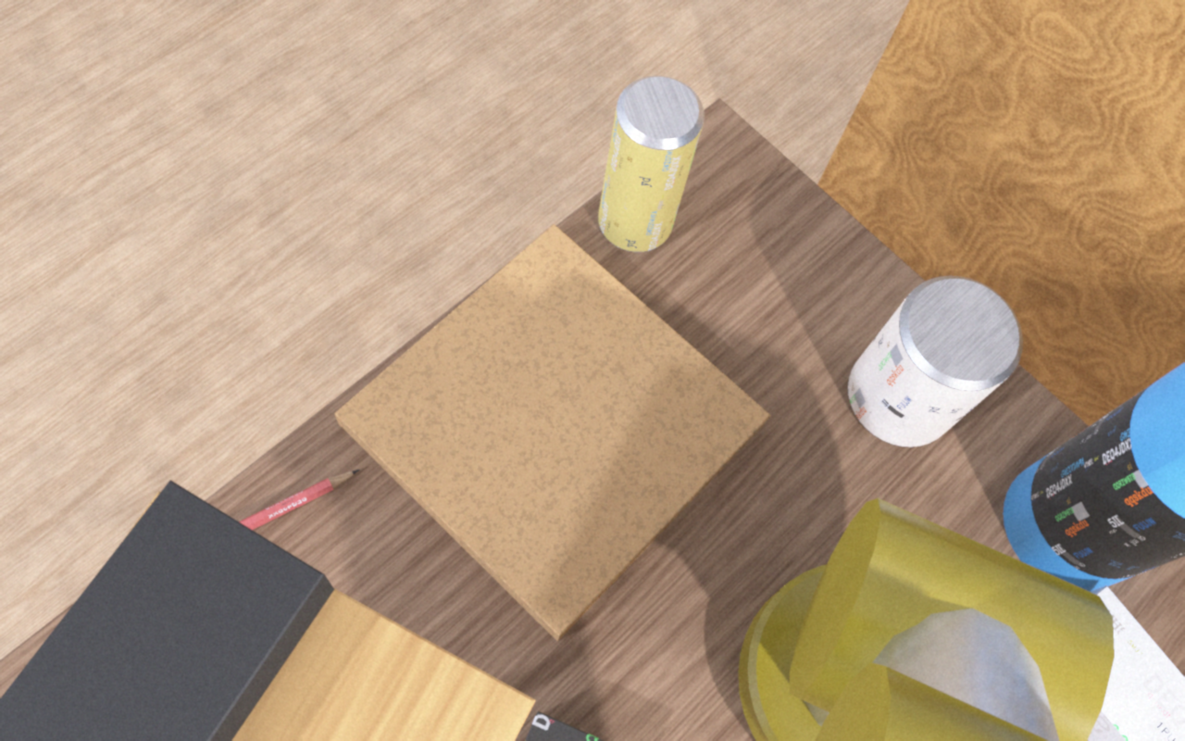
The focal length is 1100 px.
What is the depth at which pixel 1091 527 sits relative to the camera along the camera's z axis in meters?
0.62

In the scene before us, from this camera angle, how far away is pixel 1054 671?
18.59 inches

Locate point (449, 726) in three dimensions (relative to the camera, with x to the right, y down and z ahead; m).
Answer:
(-0.054, 0.134, 0.413)

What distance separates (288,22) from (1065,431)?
1416mm

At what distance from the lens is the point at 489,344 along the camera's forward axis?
0.71 meters

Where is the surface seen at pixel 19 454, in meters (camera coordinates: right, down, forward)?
(-0.754, 0.110, 1.444)

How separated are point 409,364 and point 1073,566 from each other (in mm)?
427

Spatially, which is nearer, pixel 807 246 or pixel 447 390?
pixel 447 390

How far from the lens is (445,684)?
419mm

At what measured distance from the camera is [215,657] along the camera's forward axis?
1.271 feet

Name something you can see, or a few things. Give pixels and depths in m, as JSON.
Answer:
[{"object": "can", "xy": [649, 161], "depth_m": 0.659}]

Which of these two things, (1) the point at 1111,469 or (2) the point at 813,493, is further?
(2) the point at 813,493

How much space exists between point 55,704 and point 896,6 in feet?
5.89

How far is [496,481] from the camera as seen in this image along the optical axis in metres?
0.67

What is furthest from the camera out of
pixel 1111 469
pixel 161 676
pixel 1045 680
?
pixel 1111 469

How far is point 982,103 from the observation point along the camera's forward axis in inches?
41.86

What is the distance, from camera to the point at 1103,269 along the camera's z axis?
3.553 ft

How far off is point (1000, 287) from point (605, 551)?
739 millimetres
